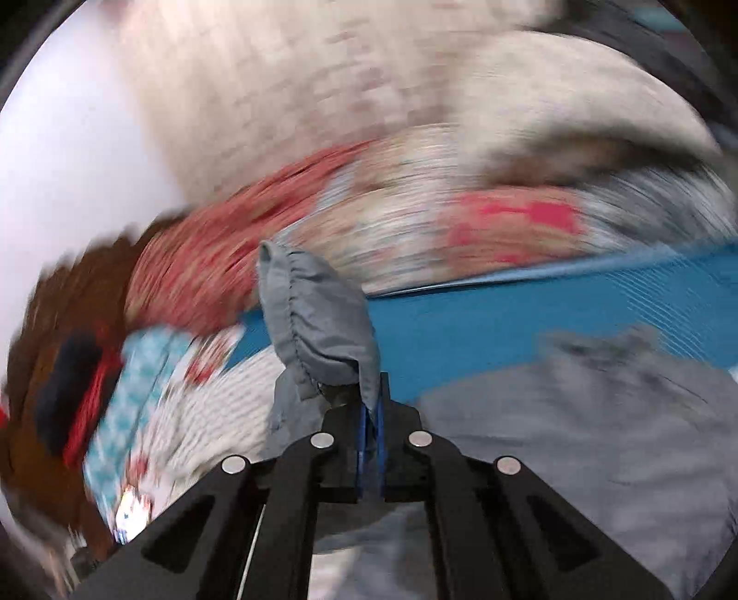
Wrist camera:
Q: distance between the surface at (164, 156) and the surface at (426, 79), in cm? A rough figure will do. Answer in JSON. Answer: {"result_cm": 121}
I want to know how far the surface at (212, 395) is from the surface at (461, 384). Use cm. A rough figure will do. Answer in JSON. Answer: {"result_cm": 45}
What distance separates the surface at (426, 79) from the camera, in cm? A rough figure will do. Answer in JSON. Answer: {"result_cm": 66}
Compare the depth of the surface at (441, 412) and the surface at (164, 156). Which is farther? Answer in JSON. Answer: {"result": "surface at (164, 156)"}
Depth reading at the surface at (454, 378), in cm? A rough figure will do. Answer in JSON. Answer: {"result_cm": 40}
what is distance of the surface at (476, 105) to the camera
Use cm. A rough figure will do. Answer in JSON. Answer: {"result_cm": 48}
